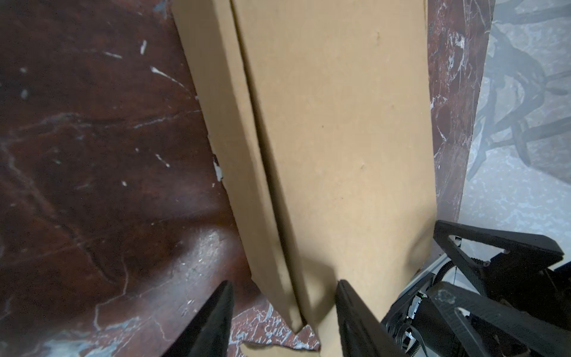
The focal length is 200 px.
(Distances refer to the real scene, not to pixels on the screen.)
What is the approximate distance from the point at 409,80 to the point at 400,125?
0.029 metres

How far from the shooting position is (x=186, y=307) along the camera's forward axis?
0.117m

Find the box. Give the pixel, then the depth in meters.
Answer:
[340,123], 0.092 meters

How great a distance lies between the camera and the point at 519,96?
441 mm

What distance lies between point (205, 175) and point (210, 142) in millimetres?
18

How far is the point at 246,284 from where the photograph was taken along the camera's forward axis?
140 millimetres

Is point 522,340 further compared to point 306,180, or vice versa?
point 522,340

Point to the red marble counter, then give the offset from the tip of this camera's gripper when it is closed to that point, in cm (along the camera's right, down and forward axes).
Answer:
(92,139), offset (-8.0, -6.6, -1.0)

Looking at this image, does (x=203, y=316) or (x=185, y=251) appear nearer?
(x=203, y=316)

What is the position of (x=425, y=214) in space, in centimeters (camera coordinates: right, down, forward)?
(11.5, 2.8, 16.3)

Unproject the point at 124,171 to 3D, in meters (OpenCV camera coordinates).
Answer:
(-0.073, -0.003, 0.092)

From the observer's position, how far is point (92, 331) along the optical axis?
0.092 m

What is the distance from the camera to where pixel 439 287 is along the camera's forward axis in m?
0.131

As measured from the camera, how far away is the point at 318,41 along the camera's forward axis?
3.19 inches

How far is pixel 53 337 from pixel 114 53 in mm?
115

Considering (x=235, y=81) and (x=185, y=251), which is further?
(x=185, y=251)

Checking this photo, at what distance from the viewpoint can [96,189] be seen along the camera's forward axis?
87 mm

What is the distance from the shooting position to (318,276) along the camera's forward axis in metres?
0.089

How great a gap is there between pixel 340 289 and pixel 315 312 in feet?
0.053
